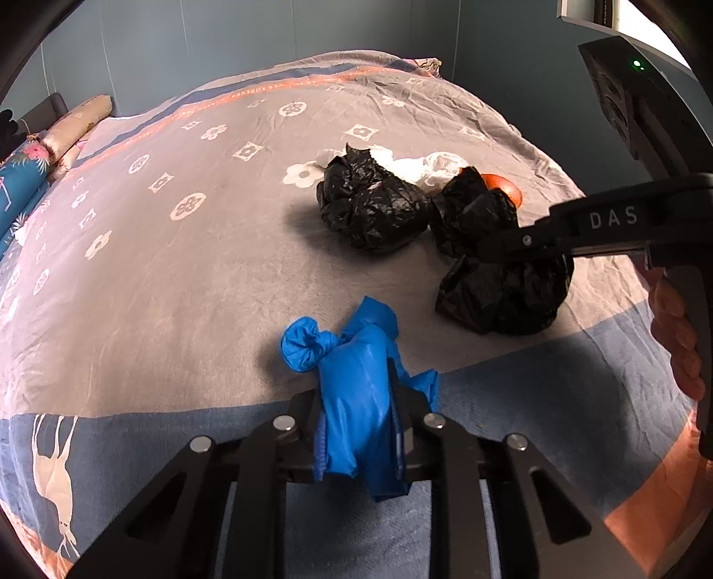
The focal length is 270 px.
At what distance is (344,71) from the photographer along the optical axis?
46.8cm

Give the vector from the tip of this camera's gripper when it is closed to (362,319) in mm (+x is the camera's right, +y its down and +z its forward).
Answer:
(3, -26, 9)

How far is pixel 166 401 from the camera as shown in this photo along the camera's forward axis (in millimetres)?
127

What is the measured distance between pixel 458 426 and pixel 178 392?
14.9 cm

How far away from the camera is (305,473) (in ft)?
0.22

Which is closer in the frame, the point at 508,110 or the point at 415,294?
the point at 415,294

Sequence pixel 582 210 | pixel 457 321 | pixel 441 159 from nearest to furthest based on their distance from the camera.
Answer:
1. pixel 582 210
2. pixel 457 321
3. pixel 441 159

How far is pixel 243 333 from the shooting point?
155 millimetres

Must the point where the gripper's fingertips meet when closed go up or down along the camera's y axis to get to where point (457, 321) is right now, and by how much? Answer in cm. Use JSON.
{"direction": "up", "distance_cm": 2.4}

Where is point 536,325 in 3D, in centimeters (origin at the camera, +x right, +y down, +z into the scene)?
(10.3, 1.3, 13.2)

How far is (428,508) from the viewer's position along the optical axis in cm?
9.6

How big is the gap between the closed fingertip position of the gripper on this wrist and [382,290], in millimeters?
61

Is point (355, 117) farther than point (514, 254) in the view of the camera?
Yes

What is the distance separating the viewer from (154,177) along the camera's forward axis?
0.29m

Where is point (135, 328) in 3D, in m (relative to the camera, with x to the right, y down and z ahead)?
(-0.169, 0.020, 0.158)

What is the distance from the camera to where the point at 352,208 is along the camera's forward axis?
6.61 inches

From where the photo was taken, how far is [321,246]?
7.68 inches

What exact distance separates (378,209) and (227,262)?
0.390 ft

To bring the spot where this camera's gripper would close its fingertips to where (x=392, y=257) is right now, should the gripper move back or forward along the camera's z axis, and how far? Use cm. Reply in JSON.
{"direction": "forward", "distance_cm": 5.6}

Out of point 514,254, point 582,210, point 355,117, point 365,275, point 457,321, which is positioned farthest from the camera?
point 355,117

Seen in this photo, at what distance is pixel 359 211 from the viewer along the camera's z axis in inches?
6.47

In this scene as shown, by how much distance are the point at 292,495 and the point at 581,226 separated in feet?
0.58

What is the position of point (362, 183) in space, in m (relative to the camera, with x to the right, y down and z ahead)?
(0.004, -0.078, 0.168)

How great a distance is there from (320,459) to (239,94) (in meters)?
0.68

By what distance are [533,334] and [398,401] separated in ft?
0.36

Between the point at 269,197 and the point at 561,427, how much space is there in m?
0.29

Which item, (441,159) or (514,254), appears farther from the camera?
(441,159)
